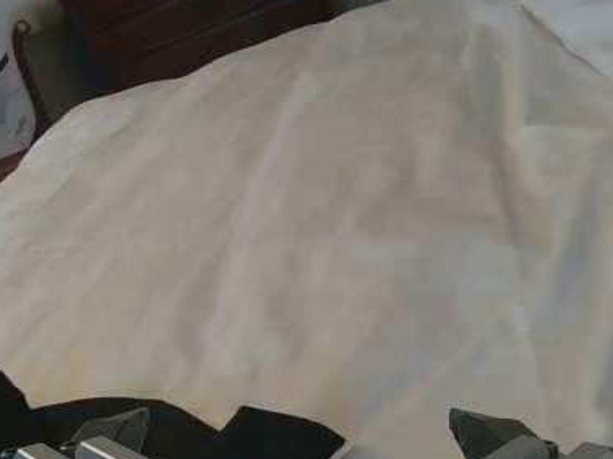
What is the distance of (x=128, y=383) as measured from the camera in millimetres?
503

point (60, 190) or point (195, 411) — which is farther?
point (60, 190)

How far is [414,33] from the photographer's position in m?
1.03

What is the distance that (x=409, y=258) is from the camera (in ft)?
1.64

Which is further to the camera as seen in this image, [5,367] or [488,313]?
[5,367]

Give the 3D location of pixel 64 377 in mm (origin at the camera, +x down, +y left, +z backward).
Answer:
(131, 214, -541)

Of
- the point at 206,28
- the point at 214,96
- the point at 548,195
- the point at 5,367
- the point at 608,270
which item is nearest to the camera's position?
the point at 608,270

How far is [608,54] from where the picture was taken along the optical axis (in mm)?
606

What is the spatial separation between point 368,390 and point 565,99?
1.242 ft

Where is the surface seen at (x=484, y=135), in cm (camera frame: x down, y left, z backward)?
(-9.0, -17.1, -63.1)

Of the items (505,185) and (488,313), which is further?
(505,185)

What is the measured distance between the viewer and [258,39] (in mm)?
2901

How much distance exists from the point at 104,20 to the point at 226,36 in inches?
22.29

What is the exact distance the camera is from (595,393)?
336 millimetres

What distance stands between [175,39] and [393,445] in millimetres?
2839

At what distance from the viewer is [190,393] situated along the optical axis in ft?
1.54

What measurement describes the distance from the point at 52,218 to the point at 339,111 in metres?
0.44

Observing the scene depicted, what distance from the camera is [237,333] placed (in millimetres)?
505

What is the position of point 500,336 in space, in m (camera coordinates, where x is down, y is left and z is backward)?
(0.068, -0.122, -0.403)

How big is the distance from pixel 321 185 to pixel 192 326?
20.6cm

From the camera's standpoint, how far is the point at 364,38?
1.14 metres

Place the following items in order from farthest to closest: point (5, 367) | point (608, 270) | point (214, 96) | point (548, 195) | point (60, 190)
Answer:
point (214, 96) → point (60, 190) → point (5, 367) → point (548, 195) → point (608, 270)

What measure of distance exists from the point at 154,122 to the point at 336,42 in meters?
0.36
